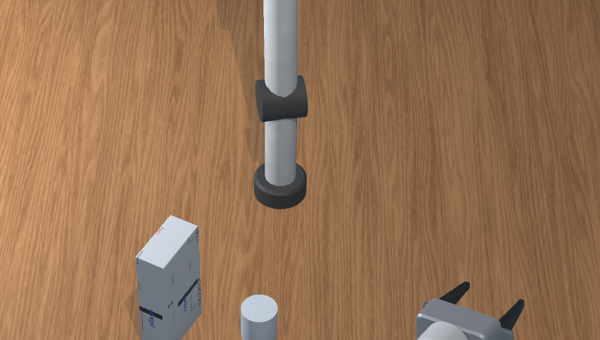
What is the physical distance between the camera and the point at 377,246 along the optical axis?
2.300 m

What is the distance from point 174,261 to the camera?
6.727 feet

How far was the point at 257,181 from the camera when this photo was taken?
2.343 meters

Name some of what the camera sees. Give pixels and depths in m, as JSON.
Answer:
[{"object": "cylinder", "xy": [259, 318], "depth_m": 2.128}]

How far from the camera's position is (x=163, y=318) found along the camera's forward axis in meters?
2.097

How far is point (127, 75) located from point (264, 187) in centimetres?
36.6

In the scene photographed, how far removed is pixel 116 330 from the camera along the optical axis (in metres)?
2.177

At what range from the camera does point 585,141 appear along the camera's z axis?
2.469 meters

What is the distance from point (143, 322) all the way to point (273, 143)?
33.2 cm

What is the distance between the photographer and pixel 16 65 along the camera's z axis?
101.40 inches

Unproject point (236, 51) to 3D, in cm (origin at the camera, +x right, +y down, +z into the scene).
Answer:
(-10.3, -19.3, 261.1)

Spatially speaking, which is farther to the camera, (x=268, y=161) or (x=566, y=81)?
(x=566, y=81)

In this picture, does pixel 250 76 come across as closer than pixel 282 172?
No

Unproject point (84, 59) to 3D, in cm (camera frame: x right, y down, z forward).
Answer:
(-34.8, -17.9, 259.0)

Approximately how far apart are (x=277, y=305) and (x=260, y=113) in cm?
28.1

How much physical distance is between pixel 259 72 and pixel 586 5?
0.583 metres

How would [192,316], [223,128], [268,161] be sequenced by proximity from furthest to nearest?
[223,128] → [268,161] → [192,316]

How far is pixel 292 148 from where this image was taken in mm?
2295
